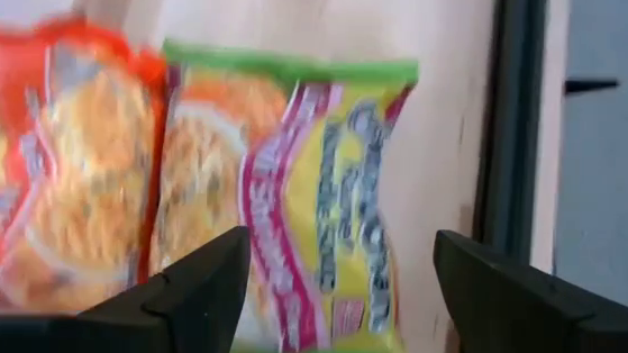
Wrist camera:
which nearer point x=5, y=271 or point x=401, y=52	point x=5, y=271
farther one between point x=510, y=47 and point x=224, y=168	point x=510, y=47
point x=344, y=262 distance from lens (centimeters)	13.7
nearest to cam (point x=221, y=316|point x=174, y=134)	point x=221, y=316
